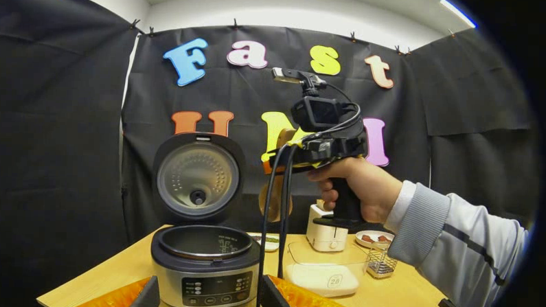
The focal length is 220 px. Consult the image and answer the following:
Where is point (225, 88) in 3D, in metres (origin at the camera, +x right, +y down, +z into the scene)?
(-0.226, -0.389, 1.074)

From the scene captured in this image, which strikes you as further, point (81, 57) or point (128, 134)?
point (128, 134)

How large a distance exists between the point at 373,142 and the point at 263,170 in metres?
0.614

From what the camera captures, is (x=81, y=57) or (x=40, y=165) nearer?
(x=40, y=165)

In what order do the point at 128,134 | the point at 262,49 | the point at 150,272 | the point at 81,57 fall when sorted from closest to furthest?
the point at 150,272, the point at 81,57, the point at 128,134, the point at 262,49

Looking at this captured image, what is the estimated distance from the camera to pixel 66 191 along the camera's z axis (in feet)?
1.912

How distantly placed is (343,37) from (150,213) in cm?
168.8

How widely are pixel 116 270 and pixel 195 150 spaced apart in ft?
1.309

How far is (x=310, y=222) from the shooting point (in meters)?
0.831

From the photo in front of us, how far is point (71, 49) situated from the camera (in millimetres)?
563

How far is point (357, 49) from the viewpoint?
1219 mm

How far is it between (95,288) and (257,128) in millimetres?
962

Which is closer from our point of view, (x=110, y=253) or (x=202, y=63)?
(x=110, y=253)

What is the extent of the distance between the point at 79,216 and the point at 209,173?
0.713 meters

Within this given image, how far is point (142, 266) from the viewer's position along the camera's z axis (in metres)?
0.415

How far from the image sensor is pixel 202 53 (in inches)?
42.84

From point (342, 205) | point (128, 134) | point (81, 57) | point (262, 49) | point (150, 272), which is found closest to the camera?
point (342, 205)

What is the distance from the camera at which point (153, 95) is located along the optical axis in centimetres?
100.3

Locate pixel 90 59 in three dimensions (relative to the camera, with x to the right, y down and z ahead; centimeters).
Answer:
(-80.8, -57.4, 68.5)

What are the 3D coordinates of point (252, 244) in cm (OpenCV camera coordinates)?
(-3.6, 21.1, 41.5)

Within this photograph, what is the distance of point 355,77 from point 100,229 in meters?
1.655

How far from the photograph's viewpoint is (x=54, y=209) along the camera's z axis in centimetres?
51.1

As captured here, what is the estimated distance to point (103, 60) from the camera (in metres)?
0.767
